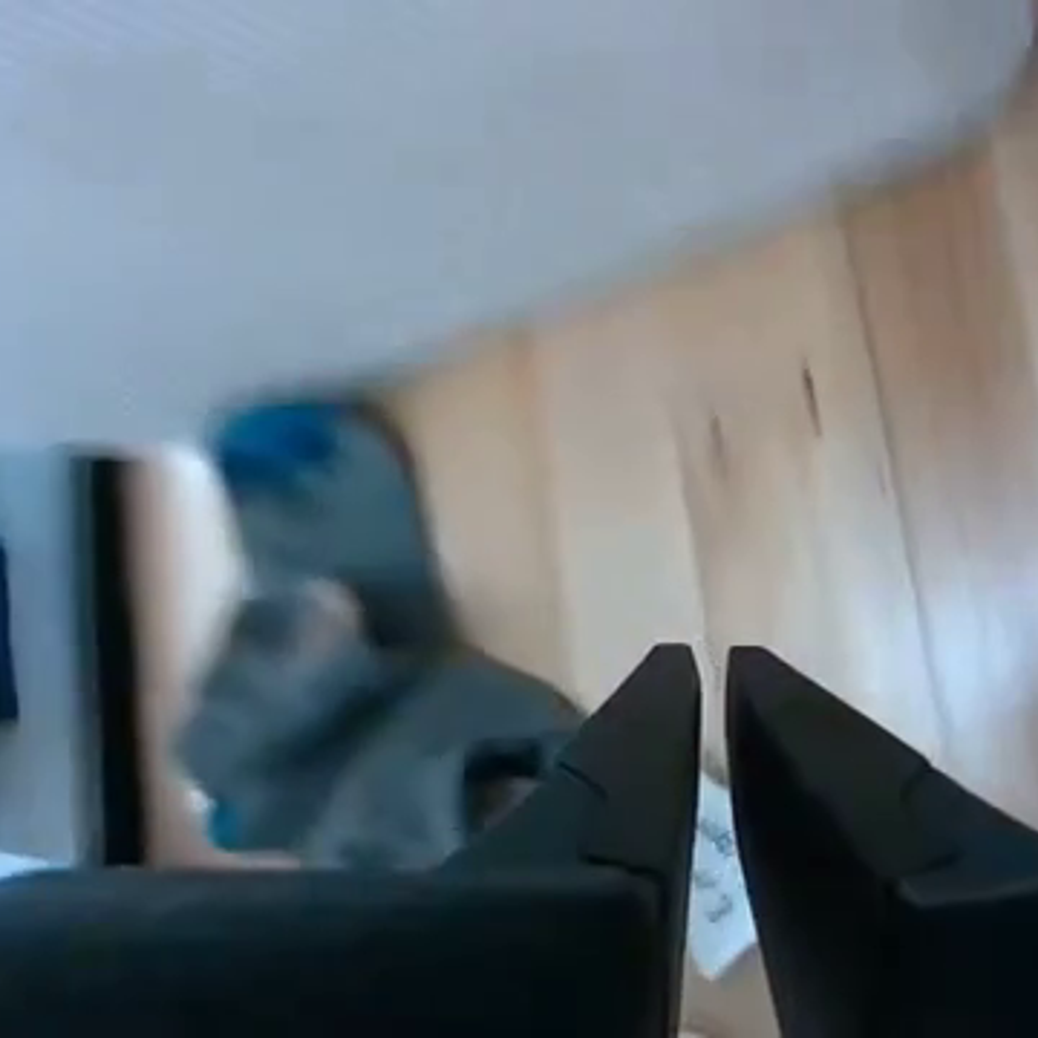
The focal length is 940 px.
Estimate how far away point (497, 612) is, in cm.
27.1
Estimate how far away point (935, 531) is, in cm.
20.1
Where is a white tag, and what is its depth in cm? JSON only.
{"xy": [722, 935], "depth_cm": 22.4}
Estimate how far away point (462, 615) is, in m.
0.279
